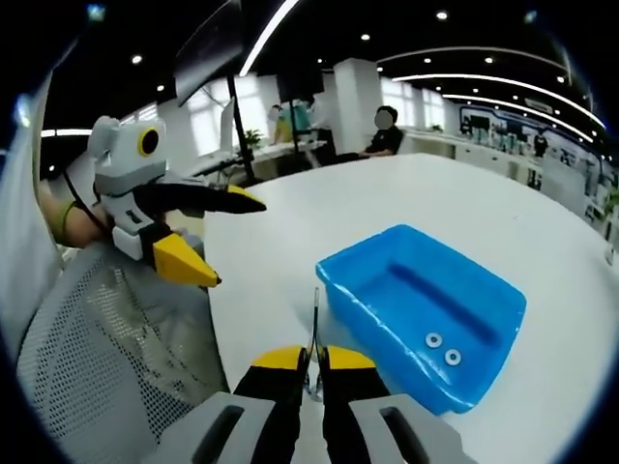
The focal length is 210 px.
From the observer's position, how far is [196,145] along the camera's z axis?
3.18 m

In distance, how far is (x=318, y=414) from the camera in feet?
0.38

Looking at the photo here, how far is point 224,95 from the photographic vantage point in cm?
293.1

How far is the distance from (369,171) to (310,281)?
0.54 metres

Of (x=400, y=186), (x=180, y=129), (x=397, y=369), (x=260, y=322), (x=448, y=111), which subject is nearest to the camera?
(x=397, y=369)

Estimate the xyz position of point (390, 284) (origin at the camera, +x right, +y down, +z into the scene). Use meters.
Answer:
(0.086, 0.042, 0.212)

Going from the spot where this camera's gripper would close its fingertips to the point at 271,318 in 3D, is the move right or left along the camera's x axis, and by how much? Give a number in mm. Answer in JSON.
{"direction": "left", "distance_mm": 46}

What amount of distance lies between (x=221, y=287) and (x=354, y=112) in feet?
12.90

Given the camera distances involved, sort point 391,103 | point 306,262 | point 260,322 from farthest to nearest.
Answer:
point 391,103 > point 306,262 > point 260,322

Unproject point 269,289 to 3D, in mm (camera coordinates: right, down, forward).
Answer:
(-51, 51, 238)

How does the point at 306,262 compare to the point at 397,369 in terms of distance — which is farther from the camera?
the point at 306,262

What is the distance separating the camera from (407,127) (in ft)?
14.30

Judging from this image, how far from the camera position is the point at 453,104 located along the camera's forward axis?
429.2cm

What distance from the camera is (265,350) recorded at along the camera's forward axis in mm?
168

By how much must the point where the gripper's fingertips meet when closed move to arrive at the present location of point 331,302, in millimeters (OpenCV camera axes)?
(14, -9, 65)

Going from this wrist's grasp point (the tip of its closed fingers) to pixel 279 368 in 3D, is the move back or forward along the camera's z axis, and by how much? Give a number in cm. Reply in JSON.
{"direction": "back", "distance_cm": 5.2}

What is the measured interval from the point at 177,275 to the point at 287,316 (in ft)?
0.42

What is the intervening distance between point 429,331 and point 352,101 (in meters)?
4.02

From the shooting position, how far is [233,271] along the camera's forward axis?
277 millimetres

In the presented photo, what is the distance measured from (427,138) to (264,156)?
2.40 meters

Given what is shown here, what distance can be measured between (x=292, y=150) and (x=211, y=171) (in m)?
1.37

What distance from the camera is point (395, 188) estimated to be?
47.6 cm

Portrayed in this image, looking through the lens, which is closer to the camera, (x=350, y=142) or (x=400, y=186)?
(x=400, y=186)

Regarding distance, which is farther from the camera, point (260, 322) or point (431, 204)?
point (431, 204)

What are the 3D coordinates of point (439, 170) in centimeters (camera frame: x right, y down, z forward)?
(48.2, -28.9, 62.7)

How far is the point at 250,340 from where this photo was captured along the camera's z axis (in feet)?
0.58

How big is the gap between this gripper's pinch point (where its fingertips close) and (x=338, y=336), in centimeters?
5.5
